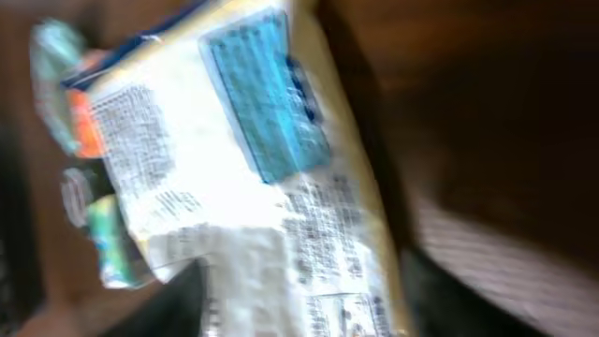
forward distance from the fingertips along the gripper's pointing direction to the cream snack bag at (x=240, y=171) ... 1 inch
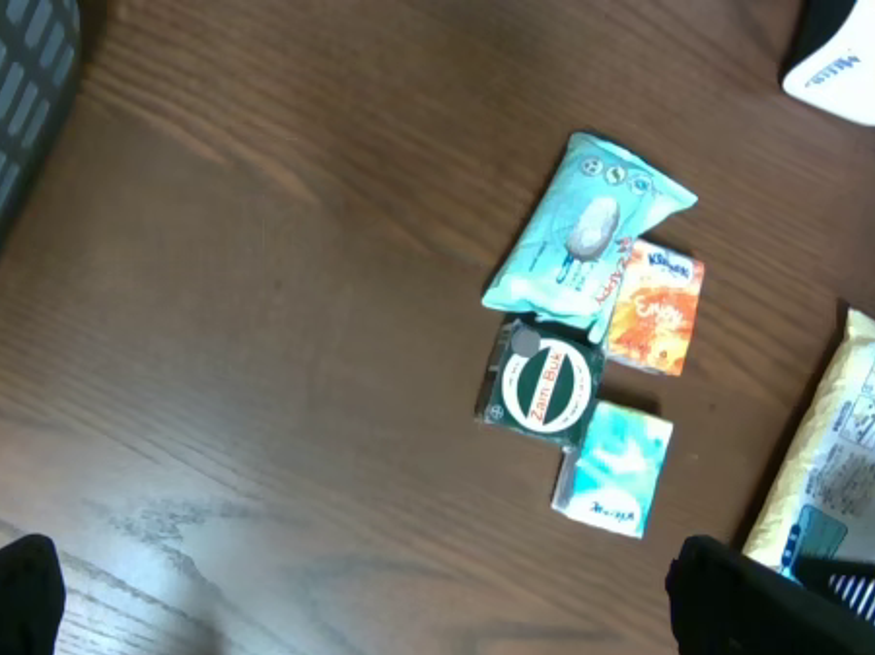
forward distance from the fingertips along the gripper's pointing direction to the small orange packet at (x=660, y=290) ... 11 inches
